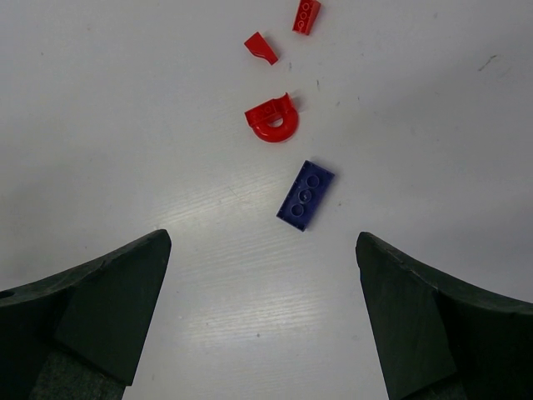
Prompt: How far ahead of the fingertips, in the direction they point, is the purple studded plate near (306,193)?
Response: The purple studded plate near (306,193): 5.2 in.

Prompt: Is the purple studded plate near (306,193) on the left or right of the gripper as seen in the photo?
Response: Going by the photo, right.

